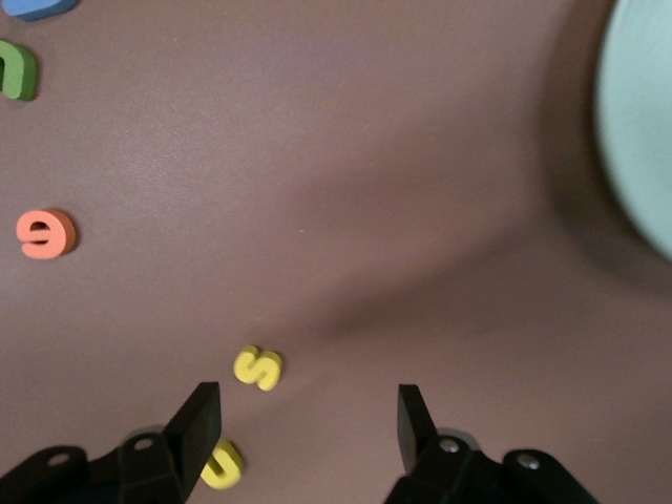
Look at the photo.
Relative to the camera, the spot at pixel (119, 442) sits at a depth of 0.24 metres.
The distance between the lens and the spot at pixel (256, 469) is 0.25 metres.
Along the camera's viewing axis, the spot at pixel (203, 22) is 0.19 metres out.
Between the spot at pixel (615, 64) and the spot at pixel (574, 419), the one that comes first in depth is the spot at pixel (615, 64).
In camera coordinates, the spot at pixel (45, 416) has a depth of 0.24 metres.
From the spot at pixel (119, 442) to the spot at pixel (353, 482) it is 0.14 metres.
